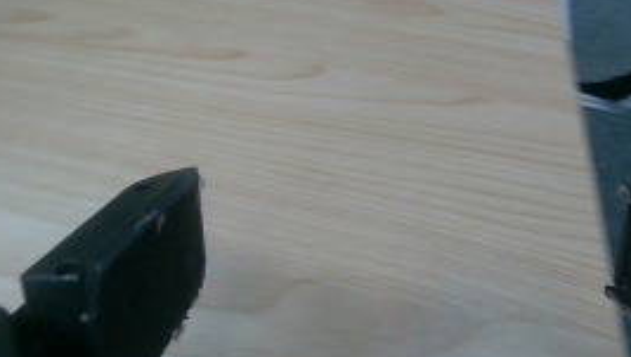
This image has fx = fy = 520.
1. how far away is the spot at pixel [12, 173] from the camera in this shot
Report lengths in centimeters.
16.6
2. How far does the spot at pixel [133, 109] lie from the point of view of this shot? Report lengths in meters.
0.186
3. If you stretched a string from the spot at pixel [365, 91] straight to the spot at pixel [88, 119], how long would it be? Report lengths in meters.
0.100
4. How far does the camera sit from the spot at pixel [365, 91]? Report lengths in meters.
0.201
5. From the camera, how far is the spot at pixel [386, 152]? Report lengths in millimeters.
180
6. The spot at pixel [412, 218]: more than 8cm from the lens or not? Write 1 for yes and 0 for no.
1
